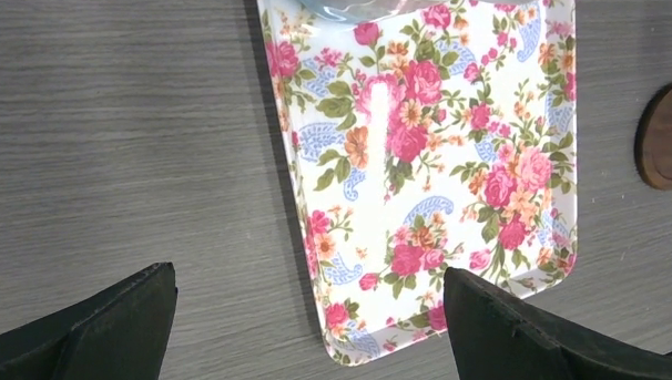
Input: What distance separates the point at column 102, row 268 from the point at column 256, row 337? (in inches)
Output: 4.0 in.
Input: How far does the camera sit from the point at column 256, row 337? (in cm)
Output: 29.3 cm.
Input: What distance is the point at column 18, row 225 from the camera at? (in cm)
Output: 23.0 cm.
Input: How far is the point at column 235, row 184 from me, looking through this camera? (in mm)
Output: 271 mm.
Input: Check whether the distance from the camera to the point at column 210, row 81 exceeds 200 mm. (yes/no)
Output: Yes.
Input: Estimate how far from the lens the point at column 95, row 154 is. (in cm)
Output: 23.9 cm.
